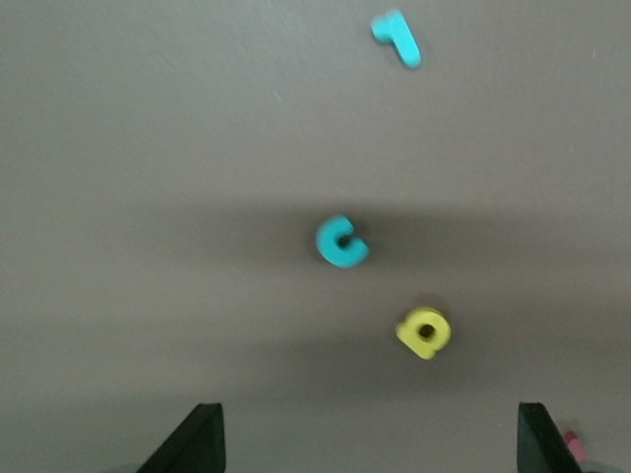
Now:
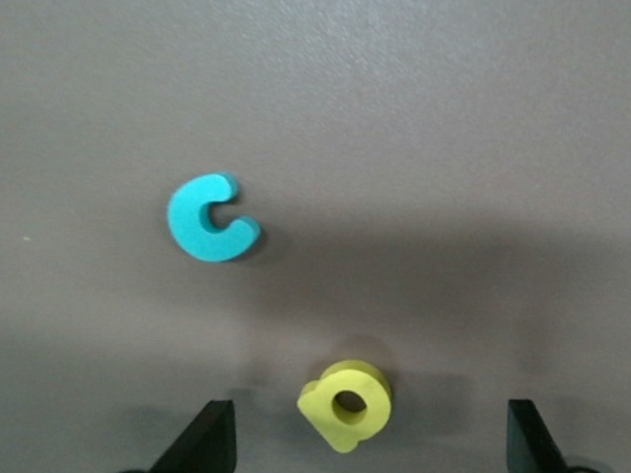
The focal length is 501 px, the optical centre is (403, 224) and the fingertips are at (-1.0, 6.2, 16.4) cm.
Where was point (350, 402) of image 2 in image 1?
[427, 330]
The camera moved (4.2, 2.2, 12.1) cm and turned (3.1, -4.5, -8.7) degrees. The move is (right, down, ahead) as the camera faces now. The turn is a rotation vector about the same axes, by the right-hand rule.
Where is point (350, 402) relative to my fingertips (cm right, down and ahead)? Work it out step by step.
Same point in image 1: (427, 330)
Lens distortion: small
Corrected for the turn = (427, 330) rotated by (-3.1, 4.5, 8.7) degrees = (448, 365)
Parallax in x = 448 - 350 = 98 px
Pixels from centre = 448 - 403 = 45 px
Depth = (focal length * move right - pixels from centre * move ahead) / parallax = (501 * 4.2 - 45 * 12.1) / 98 = (2104.2 - 544.5) / 98 = 1559.7 / 98 = 15.9 cm
Right of the camera = (x - centre x) * depth / focal length = (350 - 403) * 15.9 / 501 = -1.7 cm
Down from the camera = (y - centre y) * depth / focal length = (402 - 224) * 15.9 / 501 = 5.6 cm
Offset = (right, down, depth) - fingertips = (-1.7, 5.6, 15.9) - (-1.0, 6.2, 16.4) = (-0.7, -0.6, -0.5) cm
Would the fingertips close on that exact spot? yes
